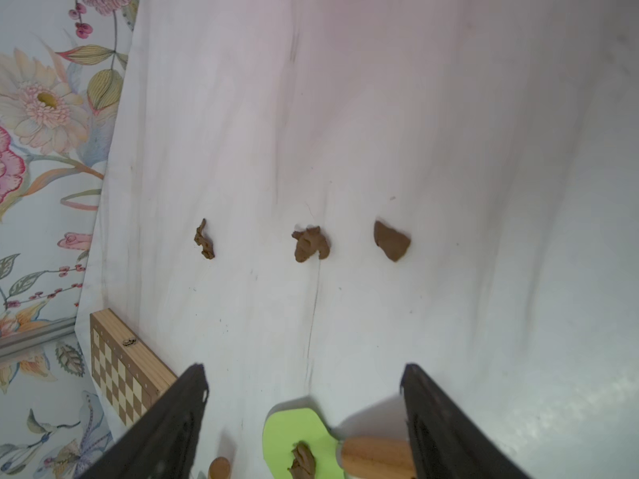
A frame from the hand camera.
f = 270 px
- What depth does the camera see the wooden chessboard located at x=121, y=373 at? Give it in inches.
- Close to 15 in.
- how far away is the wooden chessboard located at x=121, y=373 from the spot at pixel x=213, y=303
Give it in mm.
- ~240 mm
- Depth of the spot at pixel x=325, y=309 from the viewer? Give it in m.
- It's 0.22 m away.
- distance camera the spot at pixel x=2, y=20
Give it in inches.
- That's 11 in.
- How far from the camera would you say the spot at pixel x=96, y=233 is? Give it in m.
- It's about 0.47 m away.
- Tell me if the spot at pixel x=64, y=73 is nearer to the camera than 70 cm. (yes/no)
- yes
